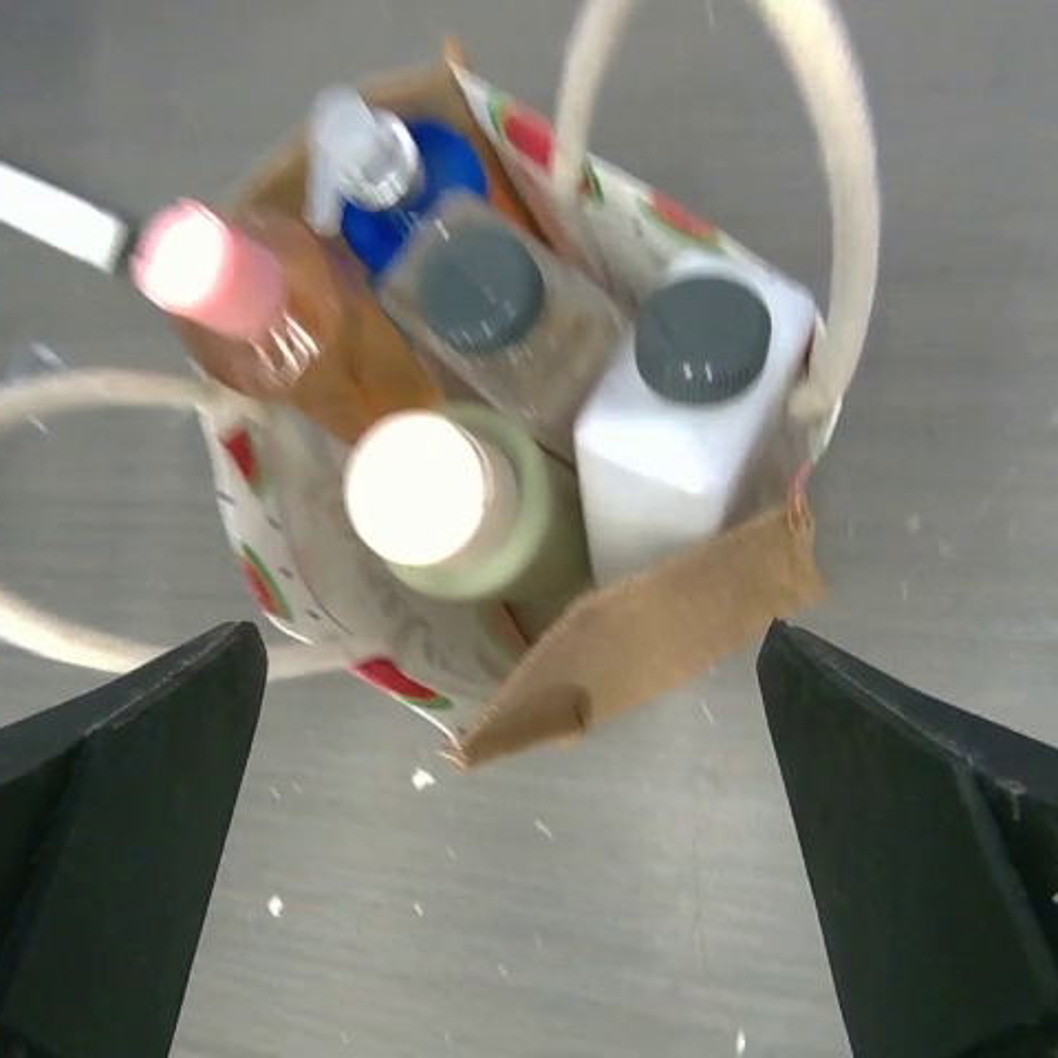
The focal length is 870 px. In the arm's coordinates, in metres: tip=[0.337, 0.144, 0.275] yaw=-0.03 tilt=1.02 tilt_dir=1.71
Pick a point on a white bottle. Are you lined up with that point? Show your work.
White bottle: at (673, 430)
Where the gripper would land if it went straight down: (642, 646)
Gap right in the image ≈ 0.020 m
Gap up in the image ≈ 0.060 m
Image right, in the arm's axes = (cos(yaw), sin(yaw)) = (cos(-0.03), sin(-0.03)) = (1.000, -0.030)
Image up, in the arm's axes = (-sin(yaw), cos(yaw)) = (0.030, 1.000)
Move = gap right × image right + gap up × image up = 0.020 × (1.000, -0.030) + 0.060 × (0.030, 1.000) = (0.022, 0.059) m
New position = tip + move = (0.337, 0.144) + (0.022, 0.059) = (0.359, 0.203) m
Length of the move = √(0.022² + 0.059²) = 0.063 m
Lined up (within 0.02 m)? 0.063 ≥ 0.02, so no
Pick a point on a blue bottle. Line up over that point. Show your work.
Blue bottle: at (380, 170)
Where the gripper would land if it went straight down: (642, 646)
Gap right in the image ≈ -0.068 m
Gap up in the image ≈ 0.148 m
Image right, in the arm's axes = (cos(yaw), sin(yaw)) = (cos(-0.03), sin(-0.03)) = (1.000, -0.030)
Image up, in the arm's axes = (-sin(yaw), cos(yaw)) = (0.030, 1.000)
Move = gap right × image right + gap up × image up = -0.068 × (1.000, -0.030) + 0.148 × (0.030, 1.000) = (-0.064, 0.150) m
New position = tip + move = (0.337, 0.144) + (-0.064, 0.150) = (0.273, 0.294) m
Length of the move = √((-0.064)² + 0.150²) = 0.163 m
Lined up before moving (within 0.02 m)? 0.163 ≥ 0.02, so no
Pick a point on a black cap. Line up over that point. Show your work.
Black cap: at (702, 329)
Where the gripper would land if it went straight down: (642, 646)
Gap right in the image ≈ 0.029 m
Gap up in the image ≈ 0.085 m
Image right, in the arm's axes = (cos(yaw), sin(yaw)) = (cos(-0.03), sin(-0.03)) = (1.000, -0.030)
Image up, in the arm's axes = (-sin(yaw), cos(yaw)) = (0.030, 1.000)
Move = gap right × image right + gap up × image up = 0.029 × (1.000, -0.030) + 0.085 × (0.030, 1.000) = (0.032, 0.084) m
New position = tip + move = (0.337, 0.144) + (0.032, 0.084) = (0.369, 0.228) m
Length of the move = √(0.032² + 0.084²) = 0.090 m
Lined up before moving (within 0.02 m)? 0.090 ≥ 0.02, so no
